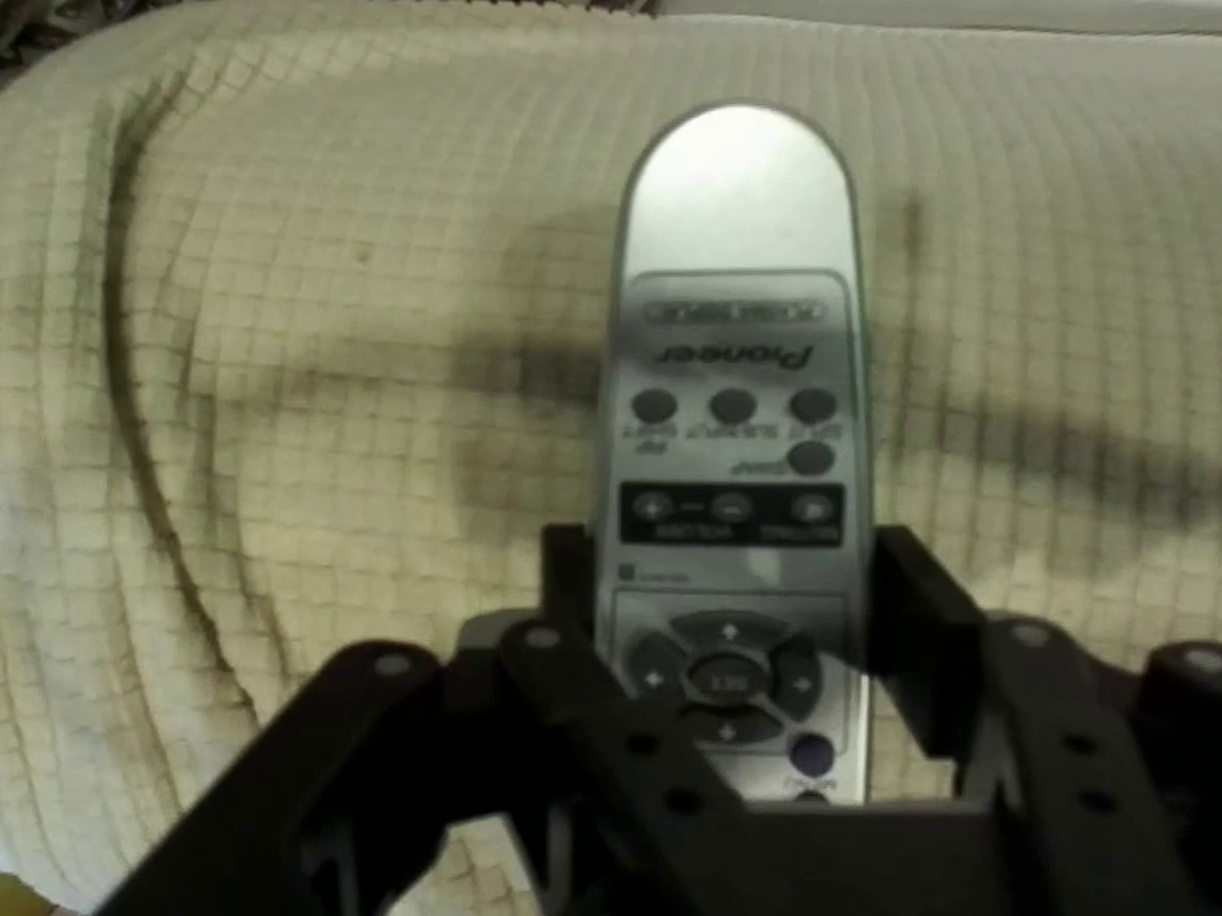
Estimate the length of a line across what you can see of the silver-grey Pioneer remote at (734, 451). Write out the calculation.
Real size ≈ 4.2 cm
Edges: (599, 450), (870, 453)
Size in pixels = √((870 - 599)² + (453 - 450)²) = 271 px
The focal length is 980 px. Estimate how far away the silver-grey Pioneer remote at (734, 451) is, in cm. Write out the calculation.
Distance = focal length × real size / size in pixels = 980 × 4.2 / 271 = 15.2 cm
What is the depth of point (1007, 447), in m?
0.171
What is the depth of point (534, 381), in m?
0.175
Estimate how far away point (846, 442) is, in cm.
15.1
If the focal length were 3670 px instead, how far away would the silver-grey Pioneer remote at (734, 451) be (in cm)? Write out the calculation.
Distance = focal length × real size / size in pixels = 3670 × 4.2 / 271 = 56.9 cm
